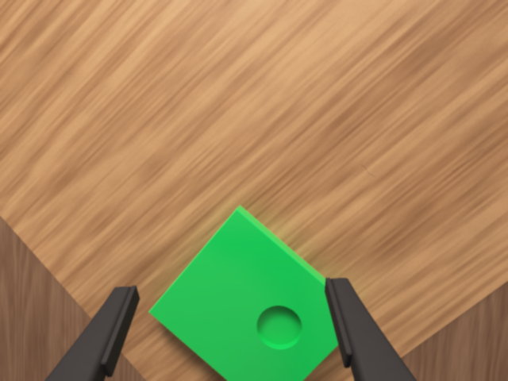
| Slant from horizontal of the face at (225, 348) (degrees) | 0 |
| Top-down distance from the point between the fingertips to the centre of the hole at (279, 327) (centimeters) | 4.2 |
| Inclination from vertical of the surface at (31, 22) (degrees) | 90 |
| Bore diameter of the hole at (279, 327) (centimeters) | 2.3 |
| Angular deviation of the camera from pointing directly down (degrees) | 8 |
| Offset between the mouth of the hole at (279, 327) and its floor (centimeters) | 0.4 |
